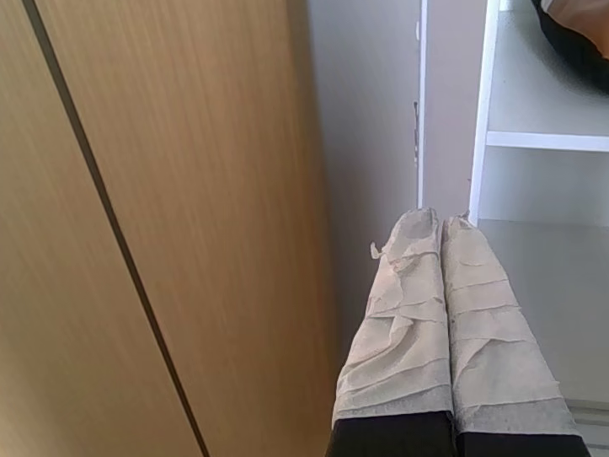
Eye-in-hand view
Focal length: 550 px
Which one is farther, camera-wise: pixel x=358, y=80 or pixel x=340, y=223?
pixel x=340, y=223

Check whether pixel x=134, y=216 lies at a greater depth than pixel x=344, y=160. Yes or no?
no

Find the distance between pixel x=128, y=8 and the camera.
about 343 millimeters

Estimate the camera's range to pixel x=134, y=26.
about 348 millimeters

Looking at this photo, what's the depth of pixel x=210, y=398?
about 559 millimeters

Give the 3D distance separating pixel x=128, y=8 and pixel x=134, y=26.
about 10 millimeters

